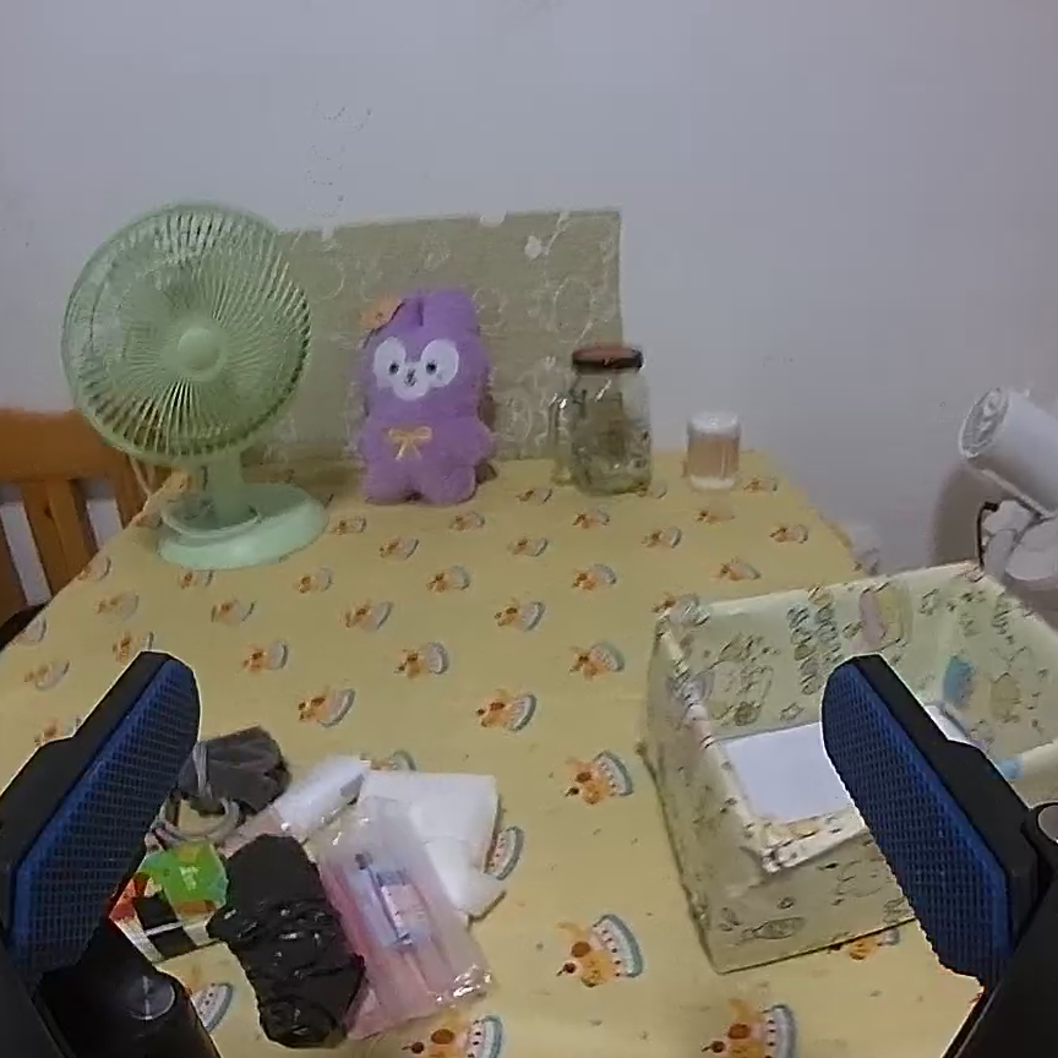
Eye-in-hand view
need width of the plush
Close to 12.5 cm.
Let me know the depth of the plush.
The depth is 76.8 cm.
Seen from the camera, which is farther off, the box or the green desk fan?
My answer is the green desk fan.
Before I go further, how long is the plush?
I make the plush about 22.5 cm.
